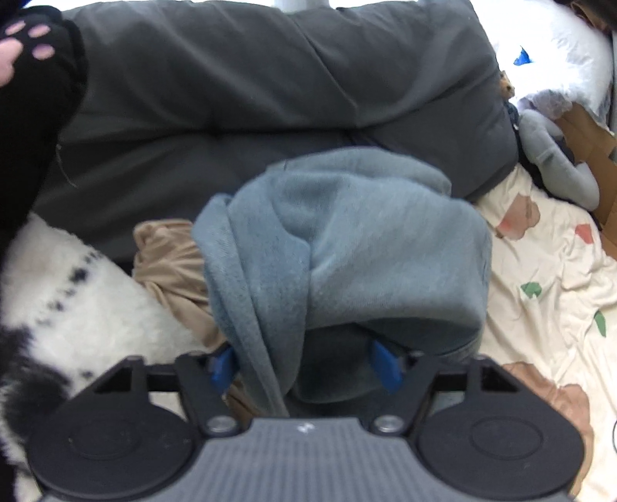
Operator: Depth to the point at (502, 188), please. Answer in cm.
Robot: 48.2
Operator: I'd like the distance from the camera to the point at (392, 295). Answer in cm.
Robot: 14.2
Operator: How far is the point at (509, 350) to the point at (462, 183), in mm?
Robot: 326
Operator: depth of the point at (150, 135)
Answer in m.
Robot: 0.260
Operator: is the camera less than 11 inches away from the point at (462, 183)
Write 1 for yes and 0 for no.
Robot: 0
